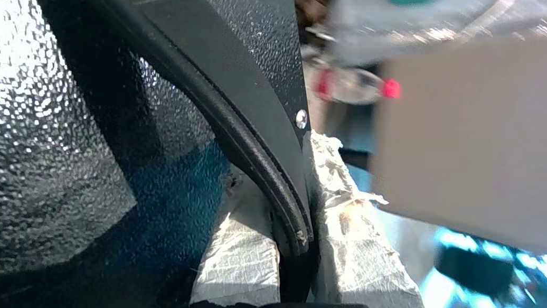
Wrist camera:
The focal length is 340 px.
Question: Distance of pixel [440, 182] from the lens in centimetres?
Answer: 65.2

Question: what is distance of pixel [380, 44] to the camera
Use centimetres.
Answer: 54.4

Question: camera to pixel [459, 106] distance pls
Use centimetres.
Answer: 62.2

